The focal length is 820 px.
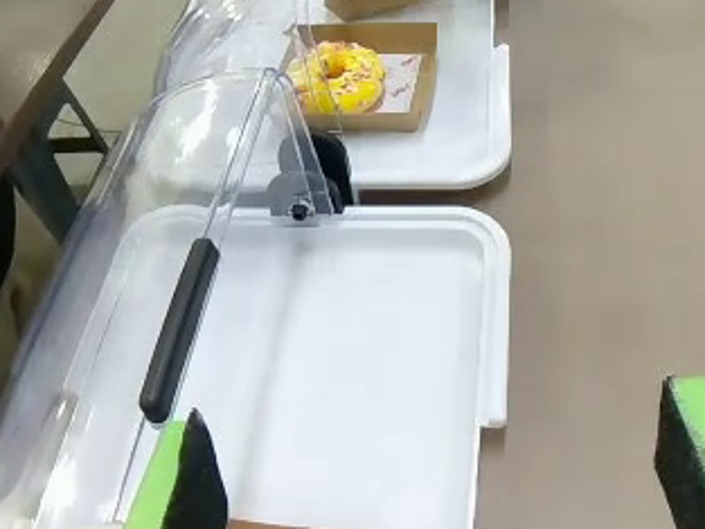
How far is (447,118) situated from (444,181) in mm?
96

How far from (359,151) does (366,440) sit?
262 mm

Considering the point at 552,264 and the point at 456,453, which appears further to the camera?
the point at 552,264

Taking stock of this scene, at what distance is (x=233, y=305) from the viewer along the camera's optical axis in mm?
601

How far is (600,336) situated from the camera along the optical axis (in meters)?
0.549

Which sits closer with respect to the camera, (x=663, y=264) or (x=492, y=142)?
(x=663, y=264)

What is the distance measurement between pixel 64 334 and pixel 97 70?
2084 mm

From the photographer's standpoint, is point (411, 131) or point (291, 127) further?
point (411, 131)

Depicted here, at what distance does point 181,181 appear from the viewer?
459 mm

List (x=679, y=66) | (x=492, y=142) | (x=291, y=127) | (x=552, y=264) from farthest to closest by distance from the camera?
(x=679, y=66)
(x=492, y=142)
(x=552, y=264)
(x=291, y=127)

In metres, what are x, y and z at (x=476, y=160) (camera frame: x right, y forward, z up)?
(0.100, 0.650, 0.083)

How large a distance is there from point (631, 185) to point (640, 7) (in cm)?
25.8

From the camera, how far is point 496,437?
0.513 m

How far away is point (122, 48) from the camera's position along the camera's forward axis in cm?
237.8

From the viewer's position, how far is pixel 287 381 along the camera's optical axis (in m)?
0.554

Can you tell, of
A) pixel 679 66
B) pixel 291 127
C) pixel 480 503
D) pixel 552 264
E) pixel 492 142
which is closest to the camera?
pixel 480 503

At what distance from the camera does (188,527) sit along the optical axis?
4.84 inches

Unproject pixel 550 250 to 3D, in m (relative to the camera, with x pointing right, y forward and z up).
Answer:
(0.149, 0.601, 0.009)

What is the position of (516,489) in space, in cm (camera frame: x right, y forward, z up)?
(10.1, 48.8, -14.1)

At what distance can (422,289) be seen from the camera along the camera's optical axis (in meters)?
0.587

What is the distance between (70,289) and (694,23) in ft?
2.109

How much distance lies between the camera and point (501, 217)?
62.9cm

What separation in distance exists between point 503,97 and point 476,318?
0.218 meters
